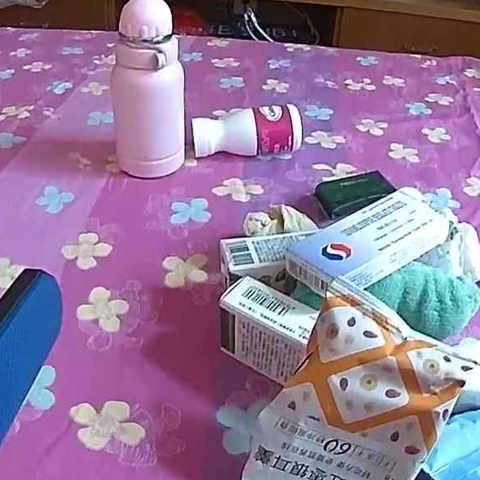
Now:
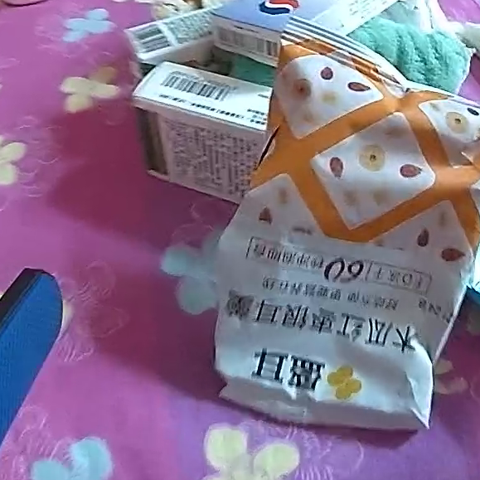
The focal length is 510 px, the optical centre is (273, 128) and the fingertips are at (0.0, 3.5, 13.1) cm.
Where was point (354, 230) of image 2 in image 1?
[348, 424]
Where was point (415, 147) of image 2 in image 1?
[399, 379]
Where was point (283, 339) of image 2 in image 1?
out of view
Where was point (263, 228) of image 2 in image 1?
[289, 412]
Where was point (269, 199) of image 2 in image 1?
[296, 395]
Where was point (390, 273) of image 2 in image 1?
[368, 454]
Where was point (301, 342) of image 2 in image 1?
out of view
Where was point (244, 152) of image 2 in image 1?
[291, 353]
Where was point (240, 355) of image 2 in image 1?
out of view
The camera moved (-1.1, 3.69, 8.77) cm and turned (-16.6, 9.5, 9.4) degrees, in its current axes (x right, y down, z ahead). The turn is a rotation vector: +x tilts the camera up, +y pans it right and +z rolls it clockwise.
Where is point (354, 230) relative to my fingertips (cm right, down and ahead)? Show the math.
Match in image 1: (348, 424)
Lens distortion: too large to triangulate
Depth by eye ~ 15.5 cm
Right of the camera = (x - centre x) * depth / focal length = (354 - 273) * 15.5 / 510 = 2.5 cm
Down from the camera = (y - centre y) * depth / focal length = (230 - 128) * 15.5 / 510 = 3.1 cm
From the fingertips = (right, down, depth) - fingertips = (2.5, 3.1, 15.5) - (0.0, 3.5, 13.1) = (2.5, -0.4, 2.4) cm
Between the fingers? no
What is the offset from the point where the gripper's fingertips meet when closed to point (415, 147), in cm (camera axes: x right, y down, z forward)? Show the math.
Match in image 1: (399, 379)
Lens distortion: too large to triangulate
Depth by eye ~ 15.6 cm
Right of the camera ~ 4.5 cm
Down from the camera ~ 0.6 cm
From the fingertips = (right, down, depth) - fingertips = (4.5, 0.6, 15.6) - (0.0, 3.5, 13.1) = (4.5, -2.9, 2.5) cm
Between the fingers? no
